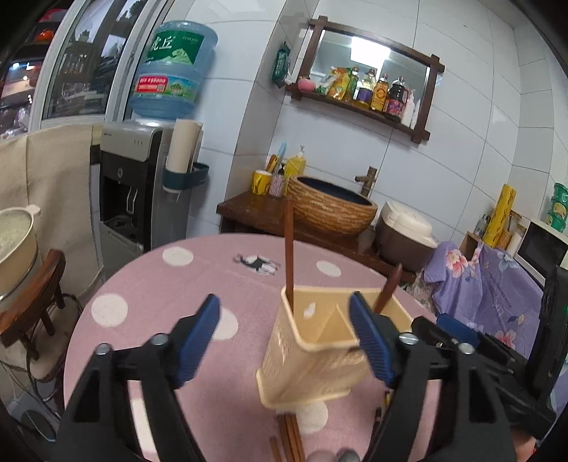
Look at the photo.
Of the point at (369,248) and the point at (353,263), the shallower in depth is the point at (353,263).
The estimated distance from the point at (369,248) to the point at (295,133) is 69 cm.
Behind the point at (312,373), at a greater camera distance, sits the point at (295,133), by 87 cm.
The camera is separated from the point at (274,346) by 20 cm.
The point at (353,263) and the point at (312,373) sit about 50 cm from each other.
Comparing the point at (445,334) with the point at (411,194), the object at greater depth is the point at (411,194).
